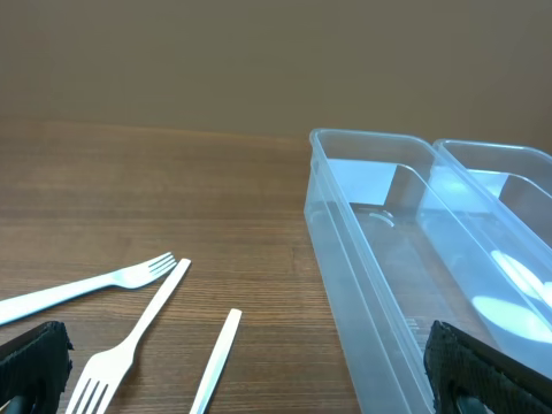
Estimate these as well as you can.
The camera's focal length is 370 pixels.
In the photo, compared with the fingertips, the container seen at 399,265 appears higher.
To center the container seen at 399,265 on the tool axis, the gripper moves 15 cm to the right and 15 cm down.
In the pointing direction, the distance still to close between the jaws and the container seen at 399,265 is 25 cm.
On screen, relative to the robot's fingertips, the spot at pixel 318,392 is lower.
